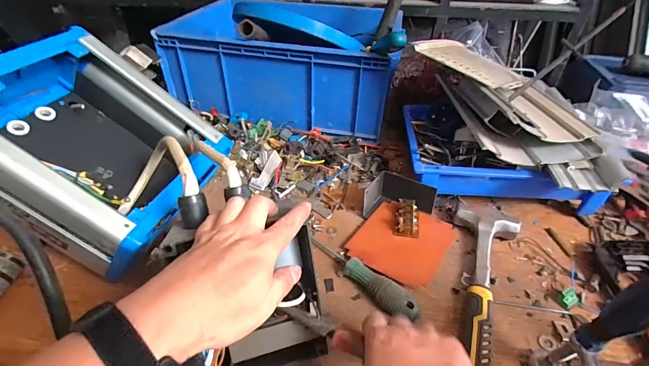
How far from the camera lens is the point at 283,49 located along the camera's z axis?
0.617 m

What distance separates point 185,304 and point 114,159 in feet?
1.232

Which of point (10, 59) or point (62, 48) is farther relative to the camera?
point (62, 48)

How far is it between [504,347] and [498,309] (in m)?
0.049

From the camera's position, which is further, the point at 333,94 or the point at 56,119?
the point at 333,94

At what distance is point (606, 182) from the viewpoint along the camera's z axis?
1.483ft

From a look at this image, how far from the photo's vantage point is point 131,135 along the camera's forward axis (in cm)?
52.8

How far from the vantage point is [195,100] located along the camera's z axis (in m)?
0.723

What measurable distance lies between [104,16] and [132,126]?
3.944 feet

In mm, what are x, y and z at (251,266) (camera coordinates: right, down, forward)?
(-52, 60, 242)

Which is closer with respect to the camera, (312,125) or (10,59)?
(10,59)

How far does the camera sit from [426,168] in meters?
0.523

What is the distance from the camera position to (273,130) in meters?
0.708

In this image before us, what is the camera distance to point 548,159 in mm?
479

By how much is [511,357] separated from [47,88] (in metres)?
0.701

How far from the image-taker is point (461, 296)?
439 mm

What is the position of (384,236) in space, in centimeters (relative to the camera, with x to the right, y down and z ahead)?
(8.9, 7.9, 50.3)

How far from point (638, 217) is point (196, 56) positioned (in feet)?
2.696

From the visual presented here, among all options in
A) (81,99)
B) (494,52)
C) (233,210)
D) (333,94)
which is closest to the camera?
(233,210)

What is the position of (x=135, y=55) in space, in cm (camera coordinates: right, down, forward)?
(-28.0, -18.9, 50.1)

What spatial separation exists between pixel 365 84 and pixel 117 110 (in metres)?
0.413

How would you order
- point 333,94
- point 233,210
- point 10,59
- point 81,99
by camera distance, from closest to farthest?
1. point 233,210
2. point 10,59
3. point 81,99
4. point 333,94

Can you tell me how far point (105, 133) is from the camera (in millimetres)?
507
